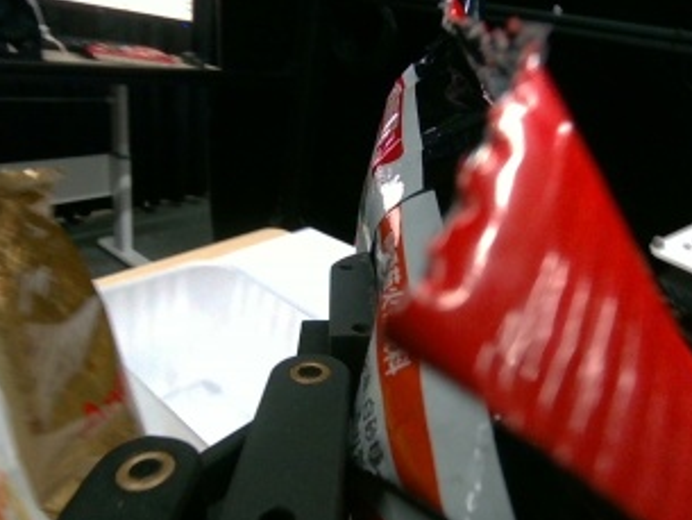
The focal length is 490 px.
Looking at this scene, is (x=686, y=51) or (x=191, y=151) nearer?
(x=686, y=51)

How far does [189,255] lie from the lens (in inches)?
23.16

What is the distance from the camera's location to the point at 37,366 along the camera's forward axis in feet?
0.53

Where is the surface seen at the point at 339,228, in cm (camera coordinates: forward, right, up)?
(168.4, -2.2, 10.8)

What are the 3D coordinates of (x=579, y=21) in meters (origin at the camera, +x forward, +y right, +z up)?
(1.062, 0.510, 0.519)

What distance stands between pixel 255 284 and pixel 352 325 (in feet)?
0.78

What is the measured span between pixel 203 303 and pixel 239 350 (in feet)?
0.14

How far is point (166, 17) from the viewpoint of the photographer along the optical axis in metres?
1.66

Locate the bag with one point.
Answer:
(543,332)

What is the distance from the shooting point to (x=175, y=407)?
332 millimetres

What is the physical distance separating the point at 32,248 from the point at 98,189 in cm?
177.4

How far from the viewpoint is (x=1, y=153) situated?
160.1cm

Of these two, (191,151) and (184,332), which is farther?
(191,151)

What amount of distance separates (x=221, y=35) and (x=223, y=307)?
1271mm

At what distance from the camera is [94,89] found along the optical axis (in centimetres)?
171.4

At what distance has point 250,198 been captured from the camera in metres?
1.63

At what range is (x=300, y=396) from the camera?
7.0cm

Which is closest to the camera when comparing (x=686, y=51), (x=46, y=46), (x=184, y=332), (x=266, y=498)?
(x=266, y=498)
